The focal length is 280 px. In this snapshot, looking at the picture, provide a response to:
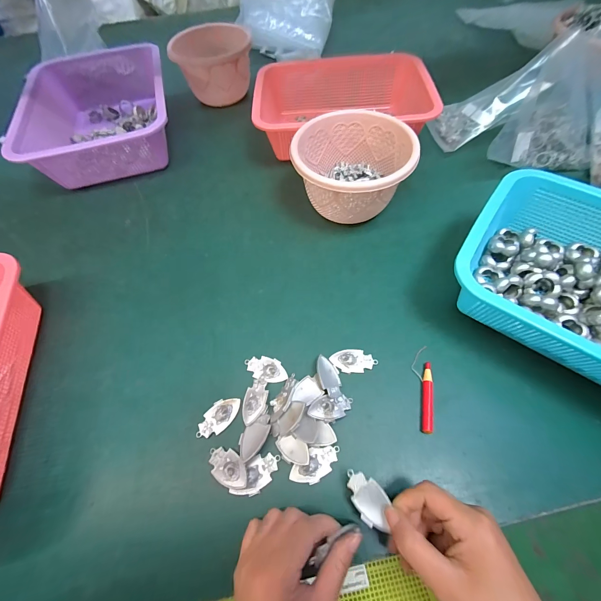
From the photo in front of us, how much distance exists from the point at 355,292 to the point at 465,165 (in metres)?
0.28

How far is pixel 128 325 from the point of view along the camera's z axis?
0.34 metres

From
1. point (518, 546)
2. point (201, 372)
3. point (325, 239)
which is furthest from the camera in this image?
point (518, 546)

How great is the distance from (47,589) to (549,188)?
0.58 meters

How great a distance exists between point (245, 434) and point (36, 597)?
188mm

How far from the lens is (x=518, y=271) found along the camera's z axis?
0.995 feet

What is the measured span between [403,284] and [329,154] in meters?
0.22

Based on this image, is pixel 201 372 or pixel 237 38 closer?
pixel 201 372

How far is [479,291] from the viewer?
24.2cm

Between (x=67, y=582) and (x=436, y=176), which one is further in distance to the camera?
(x=436, y=176)

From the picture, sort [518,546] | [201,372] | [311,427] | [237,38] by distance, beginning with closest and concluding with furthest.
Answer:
[311,427] < [201,372] < [237,38] < [518,546]

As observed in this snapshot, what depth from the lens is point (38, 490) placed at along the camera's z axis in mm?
254

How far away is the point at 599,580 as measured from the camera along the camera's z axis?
730 mm

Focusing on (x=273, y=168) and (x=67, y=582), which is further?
(x=273, y=168)

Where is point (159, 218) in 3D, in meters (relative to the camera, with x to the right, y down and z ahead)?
(-0.208, -0.120, 0.419)

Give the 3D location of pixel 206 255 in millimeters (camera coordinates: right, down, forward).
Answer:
(-125, -60, 378)

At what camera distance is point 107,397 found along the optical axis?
29.3 cm

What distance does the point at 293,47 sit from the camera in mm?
609

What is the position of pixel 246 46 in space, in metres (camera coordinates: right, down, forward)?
(-0.096, -0.452, 0.507)

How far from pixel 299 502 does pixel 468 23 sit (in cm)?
96.9

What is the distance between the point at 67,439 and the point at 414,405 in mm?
335

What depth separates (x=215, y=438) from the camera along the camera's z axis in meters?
0.27

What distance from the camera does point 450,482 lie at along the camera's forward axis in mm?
240
